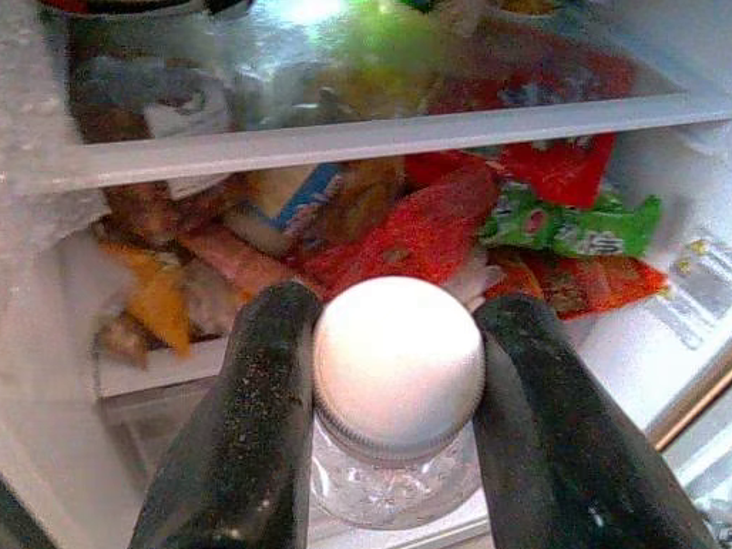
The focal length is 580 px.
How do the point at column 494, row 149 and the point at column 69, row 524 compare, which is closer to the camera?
The point at column 69, row 524
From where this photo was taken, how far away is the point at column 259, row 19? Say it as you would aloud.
Fifty-two centimetres
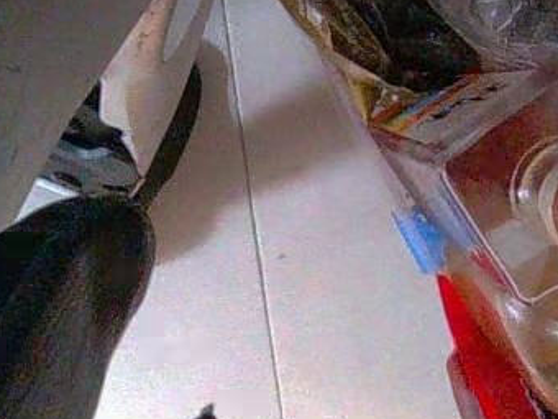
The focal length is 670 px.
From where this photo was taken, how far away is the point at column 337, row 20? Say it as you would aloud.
Twenty-six centimetres
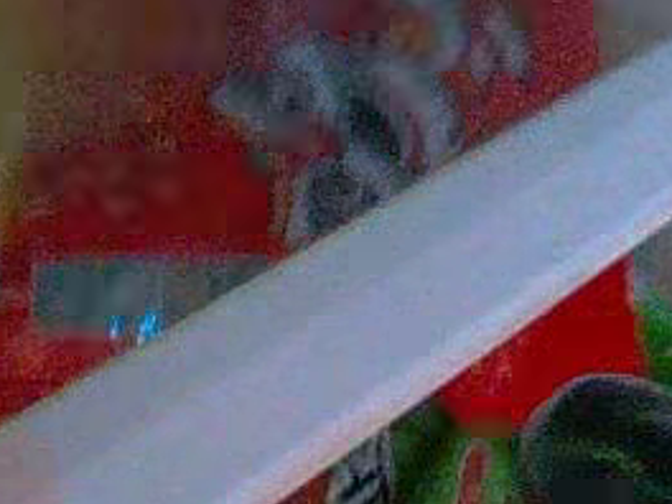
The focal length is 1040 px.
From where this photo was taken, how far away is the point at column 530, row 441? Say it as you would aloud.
Ten centimetres
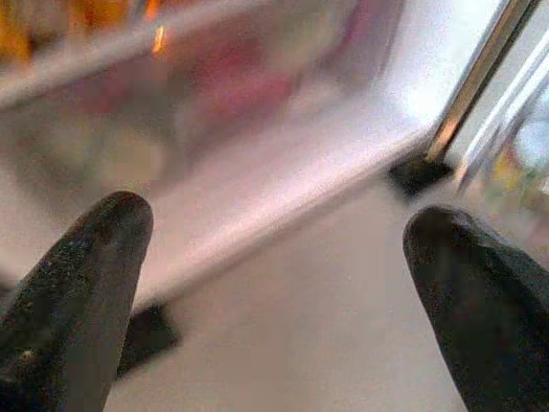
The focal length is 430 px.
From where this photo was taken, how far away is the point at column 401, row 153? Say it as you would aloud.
Sixty-six centimetres
